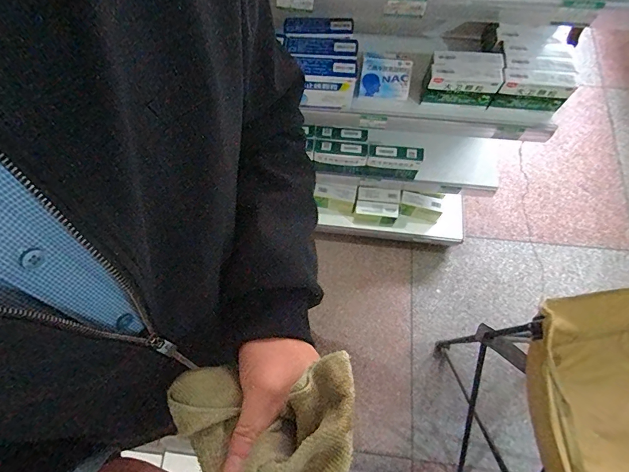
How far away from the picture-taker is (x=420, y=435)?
1.220 meters

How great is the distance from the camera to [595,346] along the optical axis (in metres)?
1.012

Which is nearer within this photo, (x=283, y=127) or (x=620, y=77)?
(x=283, y=127)

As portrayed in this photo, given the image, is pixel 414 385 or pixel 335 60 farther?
pixel 414 385

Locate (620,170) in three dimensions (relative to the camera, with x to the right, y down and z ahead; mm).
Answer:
(1191, -256, 1582)

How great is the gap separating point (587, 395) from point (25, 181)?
1.248m

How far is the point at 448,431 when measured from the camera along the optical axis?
48.07 inches

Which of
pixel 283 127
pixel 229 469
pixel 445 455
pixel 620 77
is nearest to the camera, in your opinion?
pixel 229 469

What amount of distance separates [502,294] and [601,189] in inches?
23.79

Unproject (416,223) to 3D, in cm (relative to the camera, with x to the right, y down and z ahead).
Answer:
(35.1, -4.3, 135.3)

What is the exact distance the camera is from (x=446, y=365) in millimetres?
1294

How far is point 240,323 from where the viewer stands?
0.301 metres

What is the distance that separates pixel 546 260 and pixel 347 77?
107.7 cm

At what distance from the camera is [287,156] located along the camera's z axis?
0.345 metres

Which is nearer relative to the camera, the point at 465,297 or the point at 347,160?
the point at 347,160

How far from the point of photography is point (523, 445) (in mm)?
1227

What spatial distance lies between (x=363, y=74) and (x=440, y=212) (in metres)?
0.593

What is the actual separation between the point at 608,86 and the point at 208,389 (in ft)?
6.651

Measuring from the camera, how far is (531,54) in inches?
33.10

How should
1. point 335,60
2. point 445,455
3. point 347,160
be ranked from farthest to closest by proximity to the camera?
point 445,455 > point 347,160 > point 335,60

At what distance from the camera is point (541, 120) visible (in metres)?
0.857

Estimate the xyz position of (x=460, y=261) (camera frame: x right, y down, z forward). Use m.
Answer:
(0.521, 0.090, 1.415)

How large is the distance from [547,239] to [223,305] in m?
1.487
